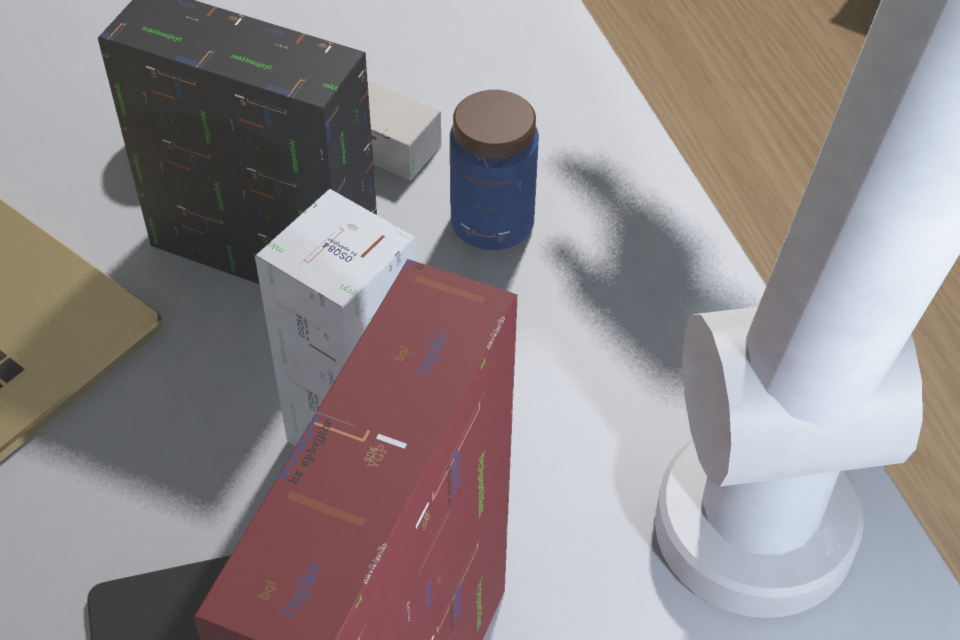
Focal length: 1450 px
Input: What's the end-to-end length of the jar? (Unit: centimeters)
Output: 12.2
Input: Give me the width of the jar, please. (Unit: centimeters)
Output: 6.3
Input: In this picture, how far from the camera is the jar? (Unit: centimeters)
Output: 103.8
Input: distance the jar at pixel 493,169 and the box at pixel 234,126
(Unit: centimeters)
Output: 19.0
Input: Distance of the box at pixel 234,126 from the lens? (Unit: centimeters)
Output: 96.1
